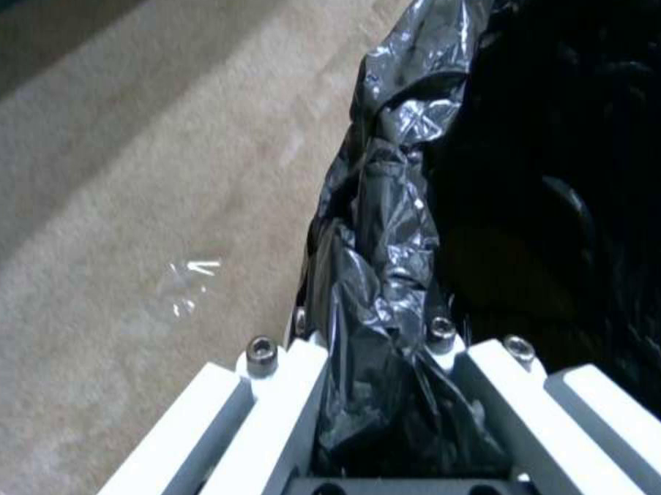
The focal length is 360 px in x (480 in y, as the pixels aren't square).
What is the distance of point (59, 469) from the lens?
0.343 m

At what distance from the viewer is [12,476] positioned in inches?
12.96

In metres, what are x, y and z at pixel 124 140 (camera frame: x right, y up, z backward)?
(-0.290, 0.114, -0.500)

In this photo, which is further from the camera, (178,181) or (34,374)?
(178,181)

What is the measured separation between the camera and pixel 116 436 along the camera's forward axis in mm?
367

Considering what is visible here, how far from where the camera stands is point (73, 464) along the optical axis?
1.139 ft

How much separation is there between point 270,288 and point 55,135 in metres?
0.319

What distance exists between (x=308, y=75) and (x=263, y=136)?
16.3 centimetres

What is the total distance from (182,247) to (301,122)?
0.277 metres

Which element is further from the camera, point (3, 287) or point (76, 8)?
point (76, 8)

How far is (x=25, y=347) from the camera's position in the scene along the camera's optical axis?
0.368 m

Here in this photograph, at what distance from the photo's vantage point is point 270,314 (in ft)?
1.577

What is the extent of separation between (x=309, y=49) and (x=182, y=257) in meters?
0.427

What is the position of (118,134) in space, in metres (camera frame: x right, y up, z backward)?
(-0.298, 0.120, -0.500)

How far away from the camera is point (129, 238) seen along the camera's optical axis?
0.450 m

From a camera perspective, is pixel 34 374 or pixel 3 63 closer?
pixel 34 374

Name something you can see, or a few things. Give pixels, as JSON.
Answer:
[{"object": "black liner", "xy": [389, 224]}]

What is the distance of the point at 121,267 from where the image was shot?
1.422 feet
